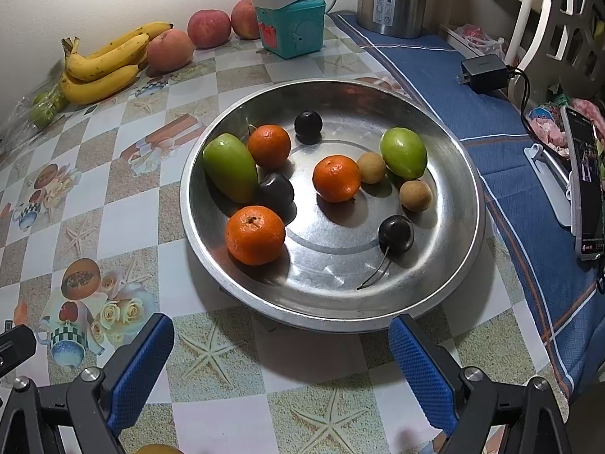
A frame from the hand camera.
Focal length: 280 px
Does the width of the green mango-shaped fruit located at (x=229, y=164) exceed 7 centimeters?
no

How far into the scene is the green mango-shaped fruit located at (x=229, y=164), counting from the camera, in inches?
7.8 inches

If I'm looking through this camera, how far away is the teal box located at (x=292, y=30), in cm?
28.5 centimeters

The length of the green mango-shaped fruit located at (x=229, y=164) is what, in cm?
5.5 centimeters

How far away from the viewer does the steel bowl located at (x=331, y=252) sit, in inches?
7.8 inches

